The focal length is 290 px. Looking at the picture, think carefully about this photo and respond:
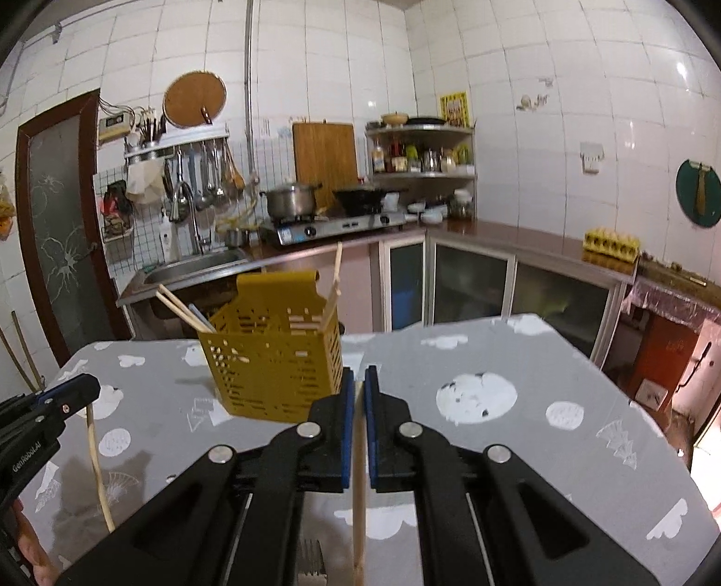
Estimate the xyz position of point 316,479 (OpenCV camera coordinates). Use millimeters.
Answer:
(-11, 46, 59)

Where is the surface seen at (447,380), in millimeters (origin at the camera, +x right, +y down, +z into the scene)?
(122, 121, 373)

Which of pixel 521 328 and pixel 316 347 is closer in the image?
pixel 316 347

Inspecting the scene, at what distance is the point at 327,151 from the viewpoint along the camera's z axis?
165.2 cm

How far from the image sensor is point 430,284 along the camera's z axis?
5.290 feet

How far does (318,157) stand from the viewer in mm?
1633

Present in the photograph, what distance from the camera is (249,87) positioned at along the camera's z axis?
49.65 inches

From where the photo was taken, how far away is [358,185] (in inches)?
58.65

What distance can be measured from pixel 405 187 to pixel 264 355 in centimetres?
194.9

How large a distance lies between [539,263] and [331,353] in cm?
106.8

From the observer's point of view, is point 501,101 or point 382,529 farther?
point 501,101

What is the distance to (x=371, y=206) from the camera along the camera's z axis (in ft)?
4.910

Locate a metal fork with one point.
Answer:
(312, 577)

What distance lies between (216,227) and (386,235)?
909mm

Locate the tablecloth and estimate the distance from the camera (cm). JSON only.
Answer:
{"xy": [519, 389], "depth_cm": 33.4}

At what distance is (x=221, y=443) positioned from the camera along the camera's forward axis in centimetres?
28.1

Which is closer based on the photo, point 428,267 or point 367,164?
point 428,267

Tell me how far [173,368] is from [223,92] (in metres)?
1.552

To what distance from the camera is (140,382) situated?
1.211 feet
